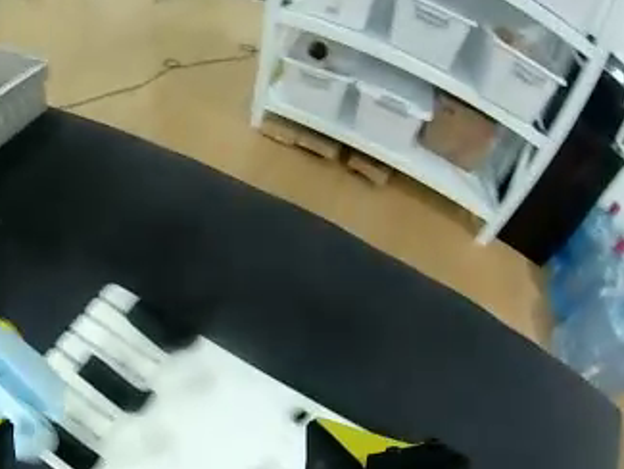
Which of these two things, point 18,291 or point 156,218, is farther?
point 156,218

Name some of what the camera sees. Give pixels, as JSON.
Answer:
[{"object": "case", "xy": [0, 379]}]

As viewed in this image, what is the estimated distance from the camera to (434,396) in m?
0.354

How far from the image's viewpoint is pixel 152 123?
1632 mm

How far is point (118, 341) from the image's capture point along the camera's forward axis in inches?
11.46

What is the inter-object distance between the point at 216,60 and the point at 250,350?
6.965 feet

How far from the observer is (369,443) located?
92 millimetres

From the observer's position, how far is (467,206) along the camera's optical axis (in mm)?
1630

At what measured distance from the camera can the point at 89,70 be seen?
5.954 ft

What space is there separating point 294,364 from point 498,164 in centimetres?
189.7

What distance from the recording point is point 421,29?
1257 mm

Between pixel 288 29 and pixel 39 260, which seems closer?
pixel 39 260

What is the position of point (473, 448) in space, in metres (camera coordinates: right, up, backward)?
(0.171, -0.190, -0.332)

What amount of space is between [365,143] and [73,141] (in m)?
1.328

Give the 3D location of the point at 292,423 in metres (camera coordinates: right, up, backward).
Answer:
(-0.008, -0.146, -0.295)

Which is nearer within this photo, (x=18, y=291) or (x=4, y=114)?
(x=18, y=291)

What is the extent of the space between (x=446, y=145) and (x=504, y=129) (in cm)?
44.0

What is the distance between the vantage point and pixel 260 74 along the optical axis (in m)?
1.594
